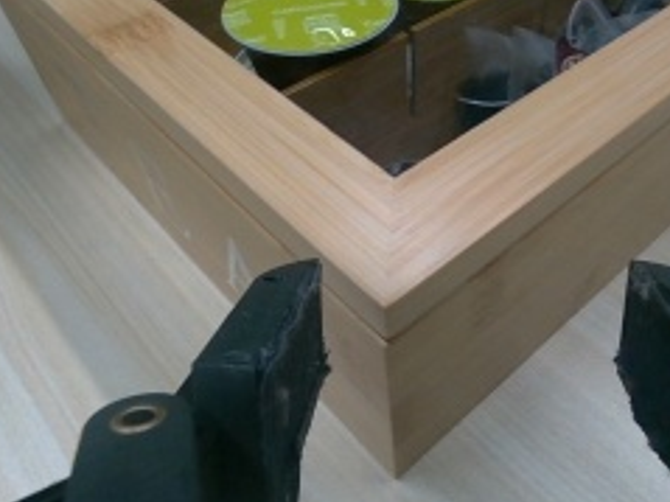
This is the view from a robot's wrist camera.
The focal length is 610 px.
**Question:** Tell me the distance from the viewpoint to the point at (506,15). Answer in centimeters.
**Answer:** 21 cm

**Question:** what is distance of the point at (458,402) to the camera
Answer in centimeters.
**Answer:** 17 cm

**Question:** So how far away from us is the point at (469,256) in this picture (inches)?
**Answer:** 5 in

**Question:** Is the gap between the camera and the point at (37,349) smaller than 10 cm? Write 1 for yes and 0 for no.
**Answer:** 0

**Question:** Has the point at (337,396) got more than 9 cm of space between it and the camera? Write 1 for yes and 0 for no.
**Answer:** 1

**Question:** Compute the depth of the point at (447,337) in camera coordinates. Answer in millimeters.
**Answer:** 136 mm

